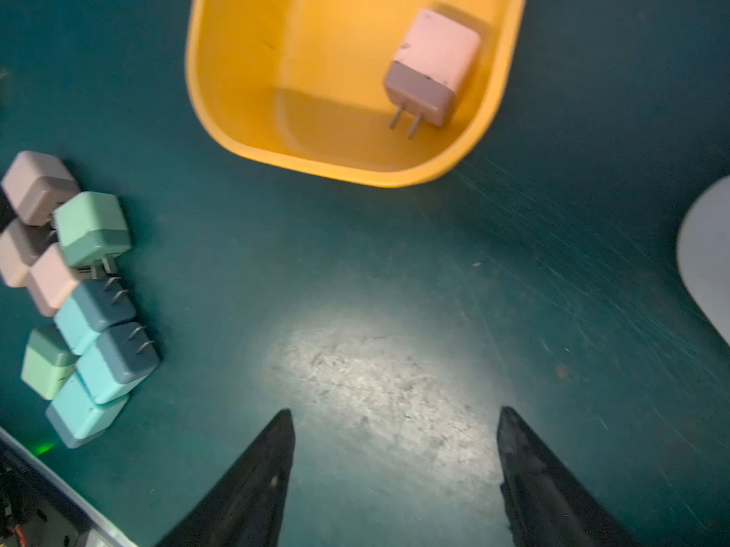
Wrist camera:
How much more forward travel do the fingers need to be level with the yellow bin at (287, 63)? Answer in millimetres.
192 millimetres
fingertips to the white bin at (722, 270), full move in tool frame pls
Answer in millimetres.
137 millimetres to the right, 25 millimetres up, 55 millimetres forward
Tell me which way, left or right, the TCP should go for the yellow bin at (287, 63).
Left
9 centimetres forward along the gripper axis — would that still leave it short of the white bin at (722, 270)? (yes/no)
No
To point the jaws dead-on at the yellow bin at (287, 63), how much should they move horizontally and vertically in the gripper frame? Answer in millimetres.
79 millimetres to the left, 107 millimetres up
